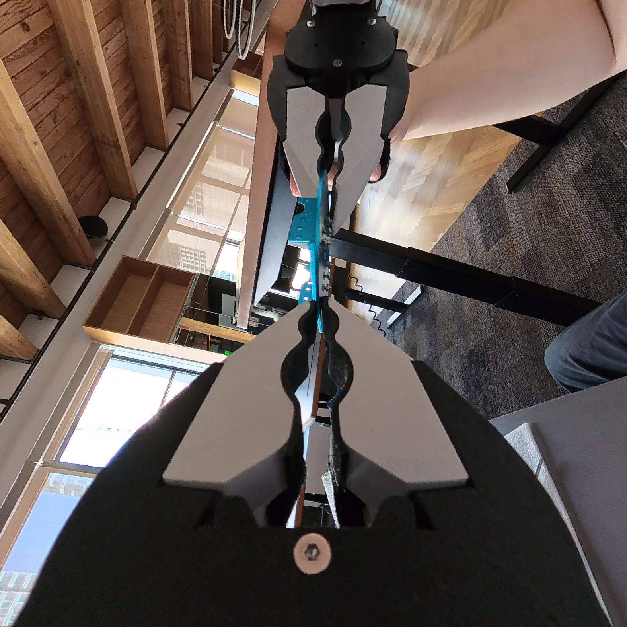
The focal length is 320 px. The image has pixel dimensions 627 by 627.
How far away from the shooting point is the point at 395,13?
5184 millimetres

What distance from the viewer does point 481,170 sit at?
2.05m

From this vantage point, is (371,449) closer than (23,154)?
Yes

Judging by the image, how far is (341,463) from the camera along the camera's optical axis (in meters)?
0.07

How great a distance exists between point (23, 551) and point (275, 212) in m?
3.87

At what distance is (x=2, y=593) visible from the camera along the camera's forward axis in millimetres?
2546

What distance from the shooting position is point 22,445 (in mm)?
2855

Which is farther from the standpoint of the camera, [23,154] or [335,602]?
[23,154]

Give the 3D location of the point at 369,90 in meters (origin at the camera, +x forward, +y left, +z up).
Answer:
(0.203, -0.035, 0.135)

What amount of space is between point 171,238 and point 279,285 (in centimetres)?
403.6

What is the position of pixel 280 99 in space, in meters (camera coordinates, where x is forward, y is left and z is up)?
(0.209, 0.020, 0.132)

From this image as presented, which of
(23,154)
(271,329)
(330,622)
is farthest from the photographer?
(23,154)

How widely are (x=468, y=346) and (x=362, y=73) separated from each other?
68.64 inches

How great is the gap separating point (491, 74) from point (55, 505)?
4141mm

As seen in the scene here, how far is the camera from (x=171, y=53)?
523.5 centimetres

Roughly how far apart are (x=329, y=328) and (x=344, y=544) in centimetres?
7.6

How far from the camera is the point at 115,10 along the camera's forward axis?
3843mm

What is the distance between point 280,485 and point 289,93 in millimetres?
224

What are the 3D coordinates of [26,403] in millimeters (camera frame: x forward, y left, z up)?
(3018, 2661, -854)

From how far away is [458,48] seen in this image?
0.962 feet

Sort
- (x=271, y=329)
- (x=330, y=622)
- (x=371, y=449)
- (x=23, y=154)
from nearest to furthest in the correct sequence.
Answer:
(x=330, y=622) < (x=371, y=449) < (x=271, y=329) < (x=23, y=154)

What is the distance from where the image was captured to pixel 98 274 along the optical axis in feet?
12.51

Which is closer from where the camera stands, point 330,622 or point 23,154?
point 330,622
